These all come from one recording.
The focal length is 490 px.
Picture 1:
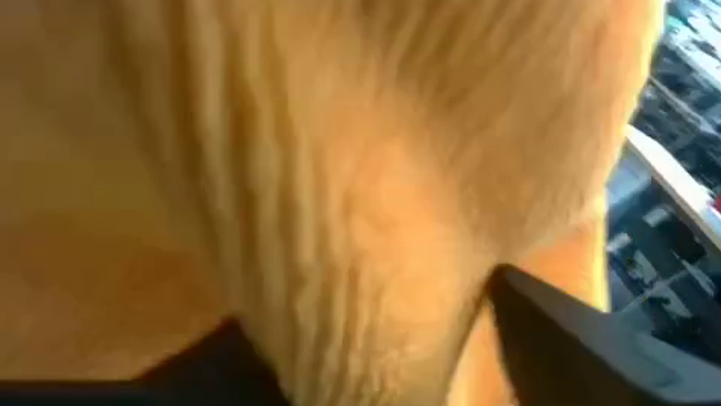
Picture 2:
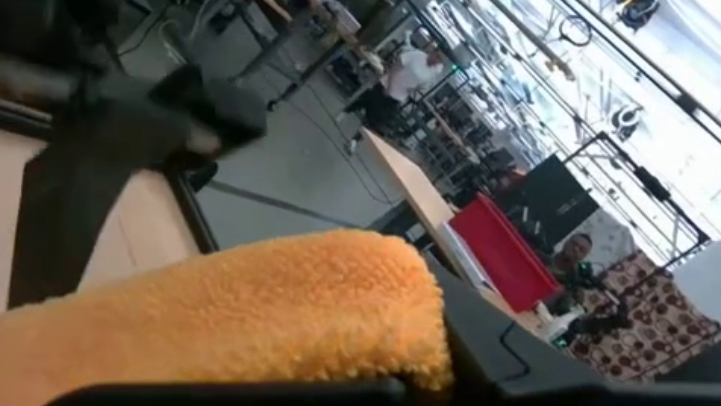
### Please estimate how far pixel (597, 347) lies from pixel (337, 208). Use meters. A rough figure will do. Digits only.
2.18

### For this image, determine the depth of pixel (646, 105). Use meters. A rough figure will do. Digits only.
4.21

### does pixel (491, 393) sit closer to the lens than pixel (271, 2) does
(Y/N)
Y.

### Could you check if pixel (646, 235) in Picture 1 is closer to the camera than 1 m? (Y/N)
N.

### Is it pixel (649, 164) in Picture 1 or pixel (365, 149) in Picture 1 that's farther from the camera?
pixel (649, 164) in Picture 1

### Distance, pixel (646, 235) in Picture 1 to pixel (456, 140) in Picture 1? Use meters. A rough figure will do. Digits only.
2.79

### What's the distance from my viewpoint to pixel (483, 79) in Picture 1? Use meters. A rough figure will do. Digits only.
0.08

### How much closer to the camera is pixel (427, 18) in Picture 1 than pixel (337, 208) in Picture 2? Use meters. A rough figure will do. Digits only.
3.74

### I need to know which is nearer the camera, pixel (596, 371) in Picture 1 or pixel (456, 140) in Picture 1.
pixel (596, 371) in Picture 1

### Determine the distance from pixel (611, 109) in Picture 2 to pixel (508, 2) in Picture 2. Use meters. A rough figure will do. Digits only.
1.40

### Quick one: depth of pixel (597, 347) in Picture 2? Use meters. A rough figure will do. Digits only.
3.56

